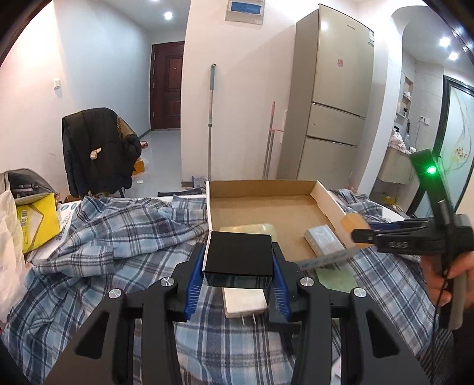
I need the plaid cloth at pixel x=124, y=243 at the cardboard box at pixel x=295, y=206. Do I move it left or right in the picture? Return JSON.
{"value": "right"}
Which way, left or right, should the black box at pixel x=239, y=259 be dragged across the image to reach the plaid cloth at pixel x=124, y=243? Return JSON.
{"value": "left"}
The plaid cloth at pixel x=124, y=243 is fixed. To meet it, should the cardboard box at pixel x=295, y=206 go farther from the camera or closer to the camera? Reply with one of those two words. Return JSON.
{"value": "closer"}
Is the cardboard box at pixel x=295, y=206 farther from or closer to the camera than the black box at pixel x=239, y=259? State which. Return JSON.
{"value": "farther"}
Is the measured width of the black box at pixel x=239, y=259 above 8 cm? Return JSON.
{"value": false}
